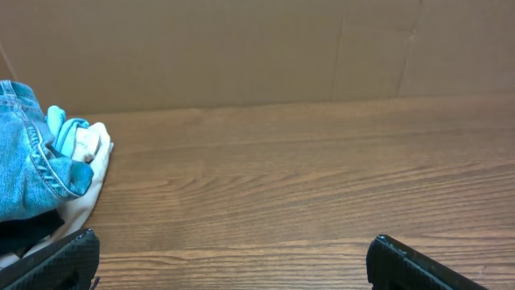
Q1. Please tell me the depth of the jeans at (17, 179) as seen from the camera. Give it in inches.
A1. The camera is 8.9 inches from the jeans at (17, 179).

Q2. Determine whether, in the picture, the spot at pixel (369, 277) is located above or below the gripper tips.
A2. The spot at pixel (369, 277) appears below the gripper tips in the picture.

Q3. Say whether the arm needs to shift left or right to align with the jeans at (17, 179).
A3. That's left.

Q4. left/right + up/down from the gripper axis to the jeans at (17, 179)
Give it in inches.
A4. Aligning the claw with the jeans at (17, 179) in the gripper's frame takes 6.8 inches to the left and 2.0 inches down.

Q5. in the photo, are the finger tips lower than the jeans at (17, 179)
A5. Yes.

